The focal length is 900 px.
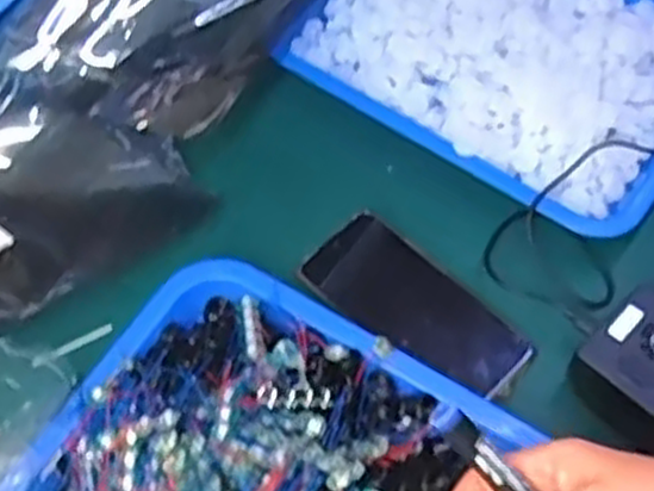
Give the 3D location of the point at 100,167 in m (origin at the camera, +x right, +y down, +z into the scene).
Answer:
(-0.174, -0.060, 0.693)

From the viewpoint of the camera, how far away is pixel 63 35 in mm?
739

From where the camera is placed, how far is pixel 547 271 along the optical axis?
0.65 metres

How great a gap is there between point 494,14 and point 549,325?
0.26m

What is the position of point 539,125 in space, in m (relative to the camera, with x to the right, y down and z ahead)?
(0.161, -0.091, 0.688)

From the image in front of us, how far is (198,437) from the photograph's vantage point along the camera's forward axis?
1.695ft

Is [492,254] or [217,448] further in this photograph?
[492,254]

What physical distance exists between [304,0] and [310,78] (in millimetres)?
75

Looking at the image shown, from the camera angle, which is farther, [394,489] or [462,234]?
[462,234]

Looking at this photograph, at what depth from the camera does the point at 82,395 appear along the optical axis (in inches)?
21.82

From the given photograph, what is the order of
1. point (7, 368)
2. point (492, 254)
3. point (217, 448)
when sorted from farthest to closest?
point (492, 254) > point (7, 368) > point (217, 448)

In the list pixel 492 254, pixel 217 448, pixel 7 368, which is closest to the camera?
pixel 217 448

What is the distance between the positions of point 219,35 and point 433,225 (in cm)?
22.5

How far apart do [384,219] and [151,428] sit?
24.3 centimetres

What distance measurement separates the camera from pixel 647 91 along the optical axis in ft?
2.31

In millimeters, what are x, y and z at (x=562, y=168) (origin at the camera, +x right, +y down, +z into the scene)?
(174, -57, 669)

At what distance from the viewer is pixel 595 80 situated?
70.3 centimetres

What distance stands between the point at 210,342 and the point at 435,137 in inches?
9.01

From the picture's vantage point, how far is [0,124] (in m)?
0.72

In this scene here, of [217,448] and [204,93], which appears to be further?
[204,93]

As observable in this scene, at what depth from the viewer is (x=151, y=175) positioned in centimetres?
68.5

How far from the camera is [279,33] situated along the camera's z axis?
0.73 meters

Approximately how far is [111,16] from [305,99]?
7.21 inches
